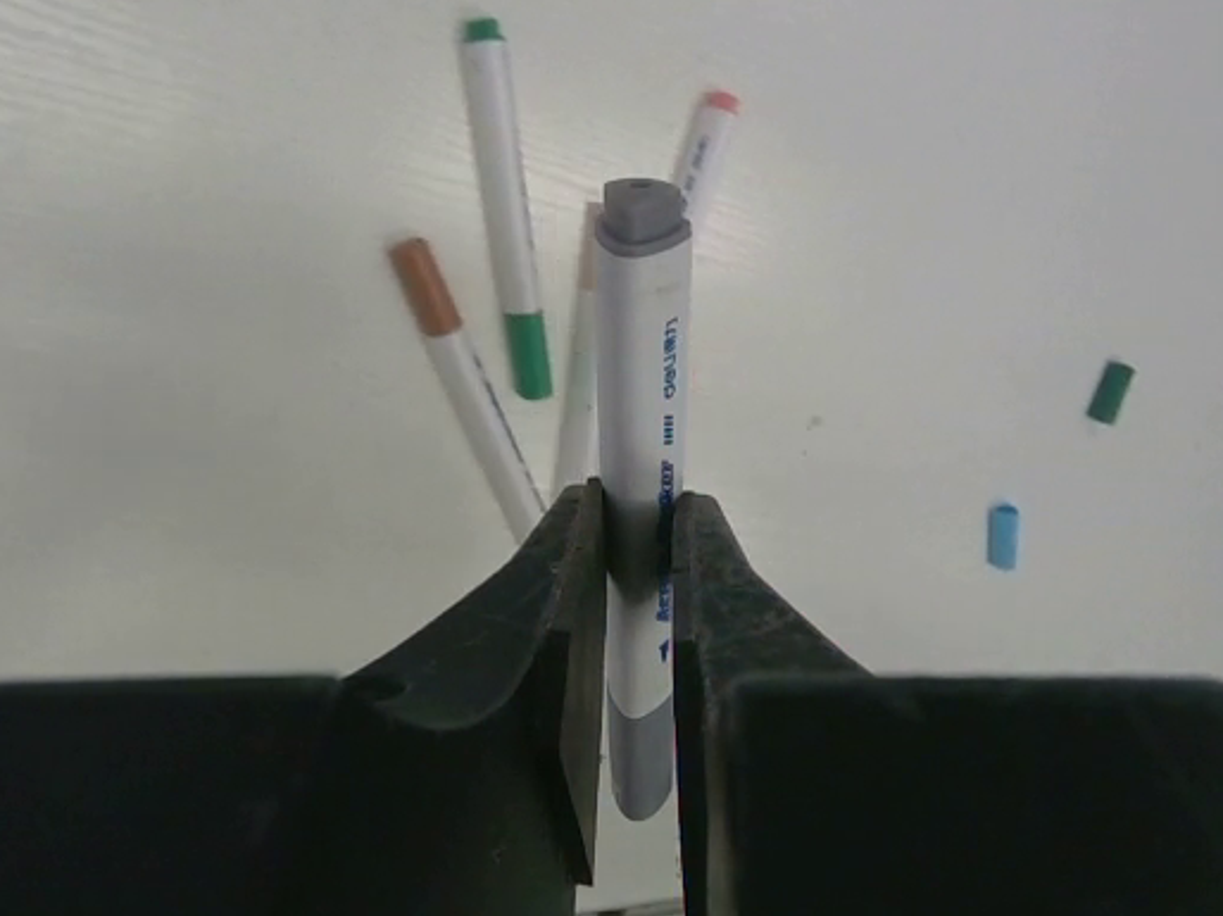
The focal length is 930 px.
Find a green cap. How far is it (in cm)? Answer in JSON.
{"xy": [522, 327], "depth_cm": 31.0}
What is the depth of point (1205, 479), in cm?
52.6
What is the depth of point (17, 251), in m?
0.246
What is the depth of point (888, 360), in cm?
39.6
